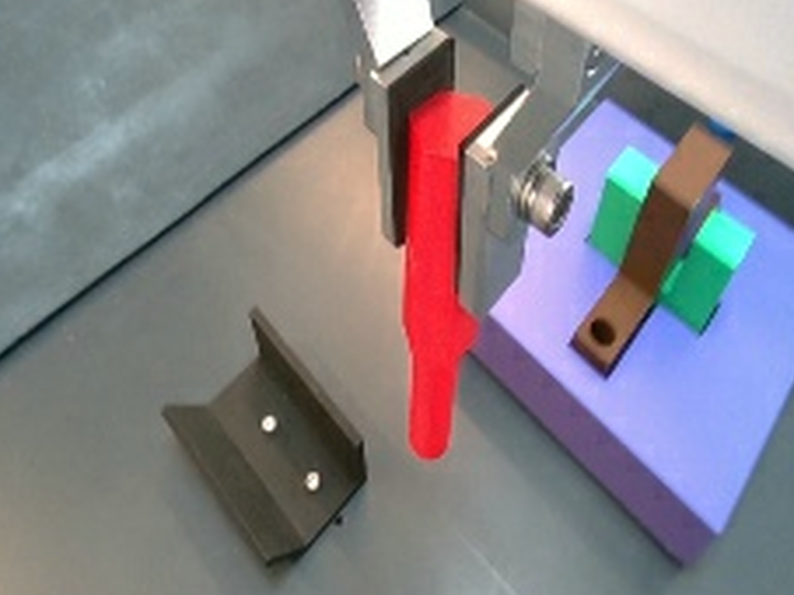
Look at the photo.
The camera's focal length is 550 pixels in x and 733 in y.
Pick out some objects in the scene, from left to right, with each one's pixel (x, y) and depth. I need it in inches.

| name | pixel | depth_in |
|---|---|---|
| black angled bracket | [274, 449] | 16.0 |
| green block | [627, 180] | 15.4 |
| brown bracket | [680, 197] | 13.7 |
| green block | [694, 288] | 15.3 |

